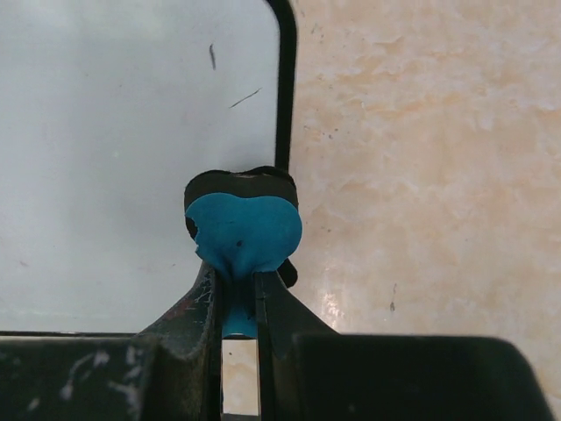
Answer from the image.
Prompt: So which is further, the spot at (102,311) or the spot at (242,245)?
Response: spot at (102,311)

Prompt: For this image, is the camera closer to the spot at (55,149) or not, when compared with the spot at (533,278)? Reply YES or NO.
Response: YES

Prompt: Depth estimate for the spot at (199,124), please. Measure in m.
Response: 0.130

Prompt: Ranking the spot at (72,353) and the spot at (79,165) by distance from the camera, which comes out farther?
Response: spot at (79,165)

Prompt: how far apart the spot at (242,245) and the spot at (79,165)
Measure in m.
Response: 0.075

